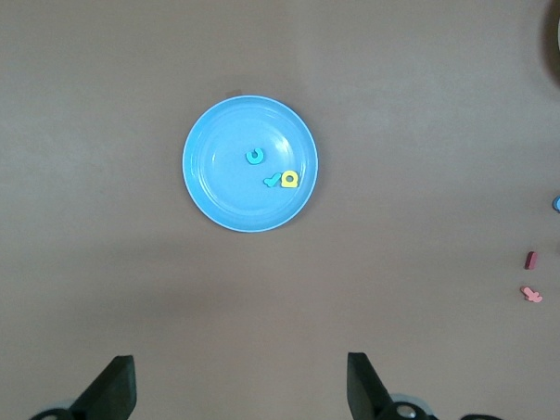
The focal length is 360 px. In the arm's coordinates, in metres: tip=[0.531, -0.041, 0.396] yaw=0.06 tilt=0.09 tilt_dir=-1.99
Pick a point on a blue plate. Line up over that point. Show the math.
Blue plate: pixel (221, 189)
Spot straight below the gripper: (270, 224)
Gap right in the picture ~ -0.075 m
Gap up in the picture ~ 0.052 m
Picture right, in the arm's axes = (cos(yaw), sin(yaw)) = (cos(0.06), sin(0.06)) = (0.998, 0.060)
Picture up, in the arm's axes = (-sin(yaw), cos(yaw)) = (-0.060, 0.998)
Move = gap right * picture right + gap up * picture up = -0.075 * (0.998, 0.060) + 0.052 * (-0.060, 0.998) = (-0.078, 0.047) m
New position = tip + move = (0.531, -0.041) + (-0.078, 0.047) = (0.453, 0.006) m
Distance to move = sqrt((-0.078)**2 + 0.047**2) = 0.091 m
Lined up before the move (within 0.02 m)? 0.091 >= 0.02, so no
